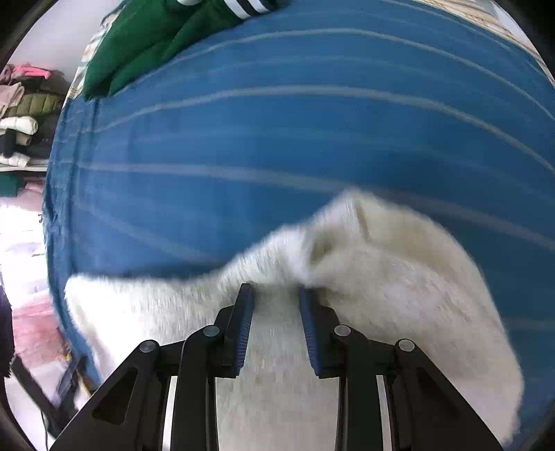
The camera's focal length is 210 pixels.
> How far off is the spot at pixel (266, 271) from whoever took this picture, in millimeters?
Approx. 111 mm
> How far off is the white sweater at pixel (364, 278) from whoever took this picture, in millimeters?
Approx. 92 mm
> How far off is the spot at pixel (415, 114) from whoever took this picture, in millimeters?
Approx. 85 mm
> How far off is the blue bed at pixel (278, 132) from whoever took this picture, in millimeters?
Approx. 117 mm
